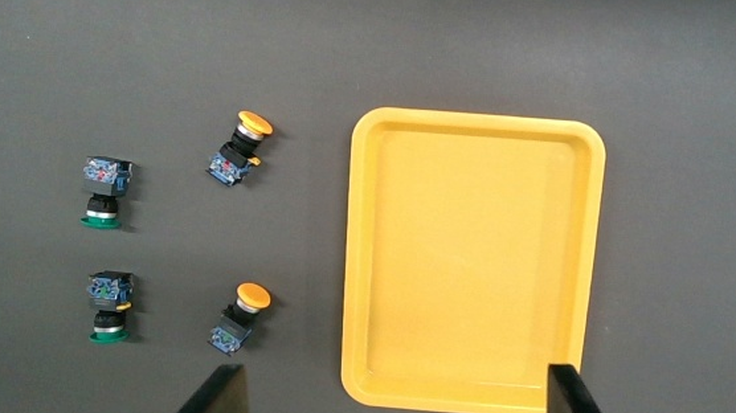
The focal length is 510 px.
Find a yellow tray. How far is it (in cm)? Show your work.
Location: (474, 207)
Edges: (457, 411), (481, 114)
Size in the image = sqrt((481 - 457)**2 + (411 - 114)**2) = 298 px
Physical size ~ 33.2 cm
Distance = focal length * physical size / size in the image = 510 * 33.2 / 298 = 56.8 cm
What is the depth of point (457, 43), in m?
0.549
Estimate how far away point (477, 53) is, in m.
0.550
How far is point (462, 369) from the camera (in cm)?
59.8
